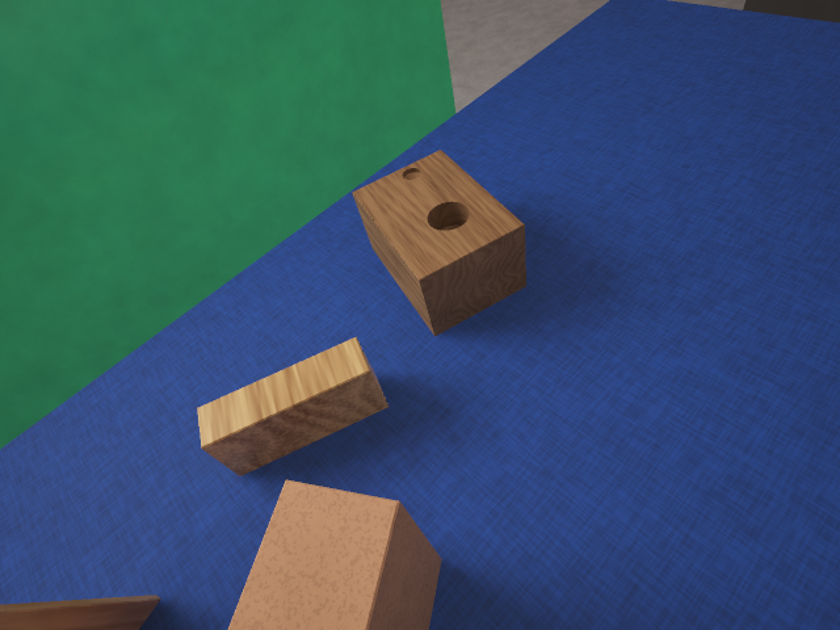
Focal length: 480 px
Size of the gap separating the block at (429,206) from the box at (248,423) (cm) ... 5
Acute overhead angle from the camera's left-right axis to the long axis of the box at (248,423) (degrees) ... 23
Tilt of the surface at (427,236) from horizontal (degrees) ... 0
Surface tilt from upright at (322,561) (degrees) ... 90
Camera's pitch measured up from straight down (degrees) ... 39
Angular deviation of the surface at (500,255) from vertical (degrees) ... 0
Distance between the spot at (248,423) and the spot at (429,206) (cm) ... 19
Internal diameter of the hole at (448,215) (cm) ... 3
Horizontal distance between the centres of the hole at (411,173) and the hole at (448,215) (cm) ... 6
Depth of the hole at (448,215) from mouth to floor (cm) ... 2
